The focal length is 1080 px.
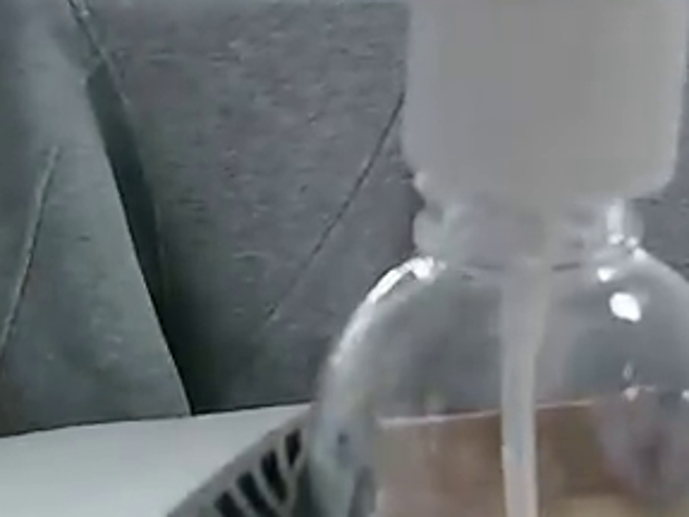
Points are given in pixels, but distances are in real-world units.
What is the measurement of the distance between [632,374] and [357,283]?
41.9cm

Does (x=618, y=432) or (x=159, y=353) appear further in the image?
(x=159, y=353)

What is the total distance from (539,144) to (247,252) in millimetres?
429

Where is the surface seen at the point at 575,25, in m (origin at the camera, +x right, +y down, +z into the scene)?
(0.017, -0.017, 0.077)

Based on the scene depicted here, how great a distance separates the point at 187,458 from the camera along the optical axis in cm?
46.5

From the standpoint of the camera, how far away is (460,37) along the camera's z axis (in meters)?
0.08

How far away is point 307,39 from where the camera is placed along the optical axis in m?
0.47

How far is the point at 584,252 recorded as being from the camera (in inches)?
3.44

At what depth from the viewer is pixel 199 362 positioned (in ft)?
1.74

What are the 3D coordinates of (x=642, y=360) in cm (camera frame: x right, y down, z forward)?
(2.5, 0.9, 8.9)

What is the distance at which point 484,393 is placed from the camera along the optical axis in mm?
90

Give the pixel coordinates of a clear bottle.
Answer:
[529,439]

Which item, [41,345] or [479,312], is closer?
[479,312]

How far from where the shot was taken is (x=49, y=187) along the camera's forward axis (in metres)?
0.49

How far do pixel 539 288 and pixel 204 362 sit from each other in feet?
1.48

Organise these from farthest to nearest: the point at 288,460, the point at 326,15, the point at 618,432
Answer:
the point at 326,15 → the point at 288,460 → the point at 618,432

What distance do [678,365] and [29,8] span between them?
0.43 meters

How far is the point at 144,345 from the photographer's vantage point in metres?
0.51
